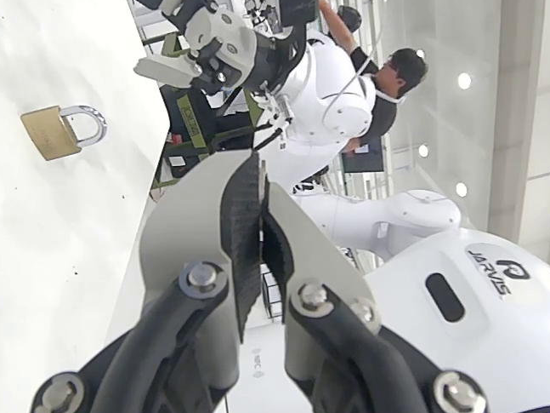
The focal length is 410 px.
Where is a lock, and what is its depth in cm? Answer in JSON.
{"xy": [51, 131], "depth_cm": 34.8}
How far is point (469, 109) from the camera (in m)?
4.778
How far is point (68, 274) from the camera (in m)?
0.355
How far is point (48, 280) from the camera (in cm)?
32.5
